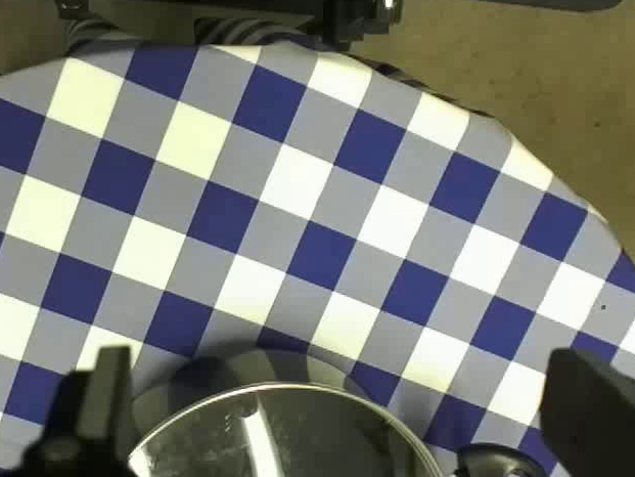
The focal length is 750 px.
Please report the distance between the lens and the lid at (274, 462). (Unit: inches) Just the number.
Answer:
22.9
How far into the scene is the spot at (445, 309), counting from the camera in inches? Just the number.
Answer:
23.8
how far is it the spot at (305, 263) to the lid at (274, 462)
(Unit: inches) Just the number.
Answer:
6.3
